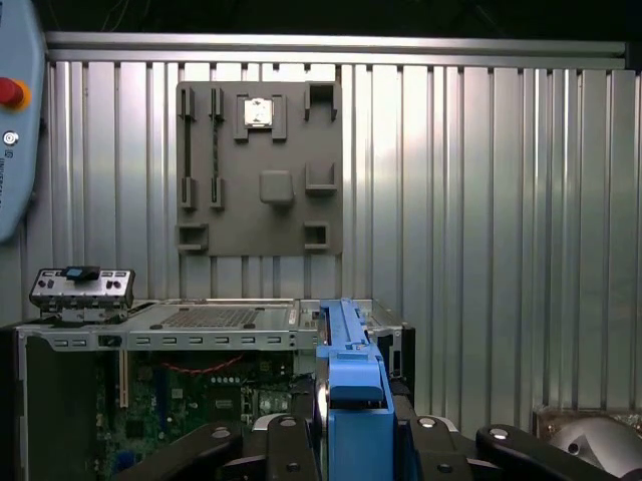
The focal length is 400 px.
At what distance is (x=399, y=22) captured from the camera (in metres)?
1.319

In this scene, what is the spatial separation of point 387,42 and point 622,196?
0.373 meters

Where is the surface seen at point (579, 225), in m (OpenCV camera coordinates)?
(0.343, -0.026, 0.521)

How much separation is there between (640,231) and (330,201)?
0.419m

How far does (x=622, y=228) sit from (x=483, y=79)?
0.273 metres

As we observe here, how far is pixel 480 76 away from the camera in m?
0.511

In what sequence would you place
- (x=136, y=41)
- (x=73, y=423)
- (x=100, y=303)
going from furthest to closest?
(x=136, y=41) → (x=73, y=423) → (x=100, y=303)

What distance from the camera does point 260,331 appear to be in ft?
1.102

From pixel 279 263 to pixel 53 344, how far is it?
0.253 meters

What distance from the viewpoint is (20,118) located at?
17.84 inches

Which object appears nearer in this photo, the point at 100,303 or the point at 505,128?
the point at 100,303

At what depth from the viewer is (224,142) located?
49.0 cm

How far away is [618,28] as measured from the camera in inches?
53.34

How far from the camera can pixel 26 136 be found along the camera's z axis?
17.87 inches

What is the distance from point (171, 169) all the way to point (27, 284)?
0.231 m

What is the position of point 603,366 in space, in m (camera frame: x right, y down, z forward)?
(0.379, 0.162, 0.527)

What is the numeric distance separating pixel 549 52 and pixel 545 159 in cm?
13.9

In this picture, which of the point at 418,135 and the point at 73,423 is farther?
the point at 418,135

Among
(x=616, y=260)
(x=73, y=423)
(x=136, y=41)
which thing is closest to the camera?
(x=73, y=423)

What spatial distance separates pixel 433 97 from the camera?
0.509 meters

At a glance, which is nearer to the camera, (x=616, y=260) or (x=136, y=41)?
(x=136, y=41)

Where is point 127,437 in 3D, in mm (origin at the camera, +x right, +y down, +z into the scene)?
(-237, 236, 483)

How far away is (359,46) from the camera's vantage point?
505 mm
